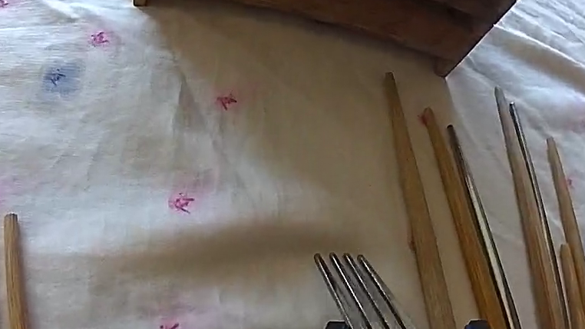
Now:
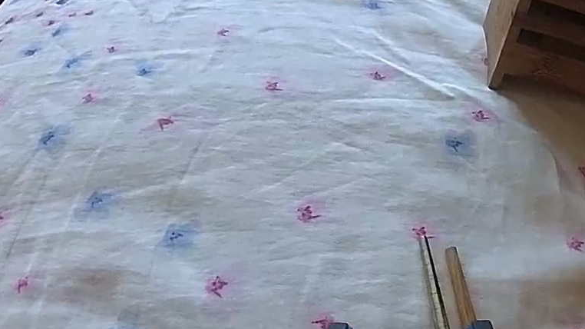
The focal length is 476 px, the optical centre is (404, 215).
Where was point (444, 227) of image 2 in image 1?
[14, 187]
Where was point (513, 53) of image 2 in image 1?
out of view
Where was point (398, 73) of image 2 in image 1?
out of view
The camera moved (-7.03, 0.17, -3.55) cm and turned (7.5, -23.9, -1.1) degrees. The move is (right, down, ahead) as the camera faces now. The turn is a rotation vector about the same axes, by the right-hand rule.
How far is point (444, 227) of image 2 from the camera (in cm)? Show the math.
Match in image 1: (14, 187)
Lens distortion: too large to triangulate
Estimated depth ~ 16.2 cm
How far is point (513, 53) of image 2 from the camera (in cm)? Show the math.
Match in image 1: out of view, so can't triangulate
Estimated depth ~ 19.6 cm
